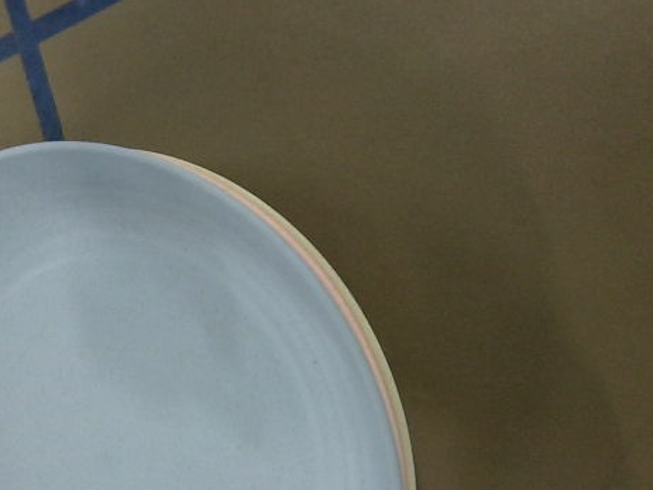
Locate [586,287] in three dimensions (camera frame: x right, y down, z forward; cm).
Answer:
(8.5, 1.4, 21.6)

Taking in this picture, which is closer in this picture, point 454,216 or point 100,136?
point 454,216

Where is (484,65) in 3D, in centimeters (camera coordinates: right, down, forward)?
(5.3, -6.1, 22.1)

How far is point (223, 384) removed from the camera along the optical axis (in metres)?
0.237

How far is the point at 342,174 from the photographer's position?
236 mm

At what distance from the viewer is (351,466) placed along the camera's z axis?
22.2 centimetres

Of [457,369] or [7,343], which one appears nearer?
[457,369]

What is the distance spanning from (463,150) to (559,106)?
33 millimetres

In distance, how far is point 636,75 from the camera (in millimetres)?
208

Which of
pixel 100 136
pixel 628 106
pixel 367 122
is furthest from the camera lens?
pixel 100 136

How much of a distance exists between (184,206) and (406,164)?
0.260 feet

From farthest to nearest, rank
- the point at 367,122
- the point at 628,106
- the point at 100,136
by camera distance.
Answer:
the point at 100,136, the point at 367,122, the point at 628,106

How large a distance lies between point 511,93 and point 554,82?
1.4 cm

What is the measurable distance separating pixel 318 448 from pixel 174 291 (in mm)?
76

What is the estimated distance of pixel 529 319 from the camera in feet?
0.726

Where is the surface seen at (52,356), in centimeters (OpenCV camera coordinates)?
(-10.9, 4.4, 25.7)

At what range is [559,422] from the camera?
0.221m

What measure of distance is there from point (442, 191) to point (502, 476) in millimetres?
100

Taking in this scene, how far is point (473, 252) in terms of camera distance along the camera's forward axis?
0.738 feet

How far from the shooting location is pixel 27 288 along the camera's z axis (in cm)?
25.7

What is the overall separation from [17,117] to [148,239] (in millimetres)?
93

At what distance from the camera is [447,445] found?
0.756ft

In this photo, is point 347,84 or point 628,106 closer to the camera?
point 628,106
